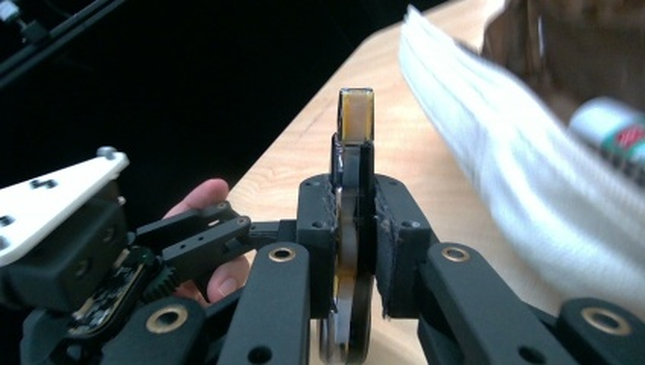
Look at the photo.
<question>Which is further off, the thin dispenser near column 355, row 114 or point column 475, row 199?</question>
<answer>point column 475, row 199</answer>
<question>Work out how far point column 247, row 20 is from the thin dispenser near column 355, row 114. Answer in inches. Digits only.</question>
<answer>48.3</answer>
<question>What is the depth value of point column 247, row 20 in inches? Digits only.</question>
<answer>45.7</answer>
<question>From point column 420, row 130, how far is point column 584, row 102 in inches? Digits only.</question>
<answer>4.9</answer>
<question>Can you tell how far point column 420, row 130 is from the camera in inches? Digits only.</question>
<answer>11.8</answer>
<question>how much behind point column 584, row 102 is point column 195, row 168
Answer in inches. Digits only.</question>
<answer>37.1</answer>
